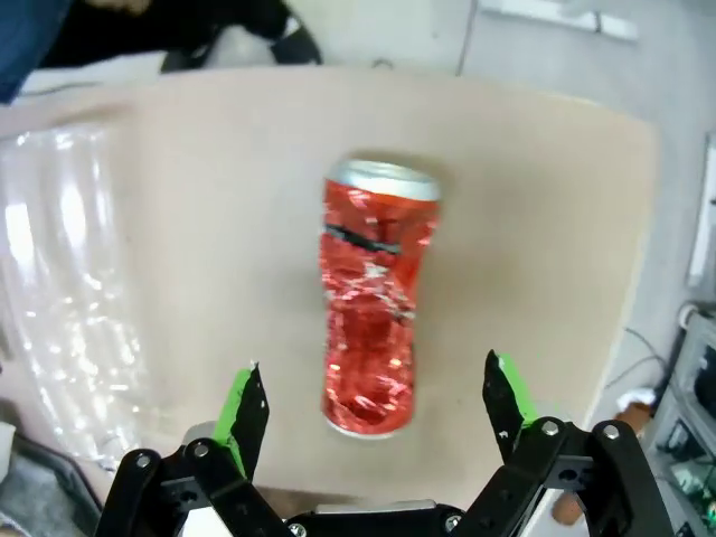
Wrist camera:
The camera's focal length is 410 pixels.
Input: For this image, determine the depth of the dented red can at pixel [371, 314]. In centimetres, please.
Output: 17.7 cm.
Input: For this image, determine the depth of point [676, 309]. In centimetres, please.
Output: 108.5 cm.
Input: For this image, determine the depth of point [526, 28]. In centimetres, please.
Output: 84.7 cm.
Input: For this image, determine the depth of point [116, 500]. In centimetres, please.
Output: 7.7 cm.
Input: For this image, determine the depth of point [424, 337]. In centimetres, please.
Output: 22.5 cm.
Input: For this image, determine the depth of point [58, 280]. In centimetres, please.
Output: 23.7 cm.
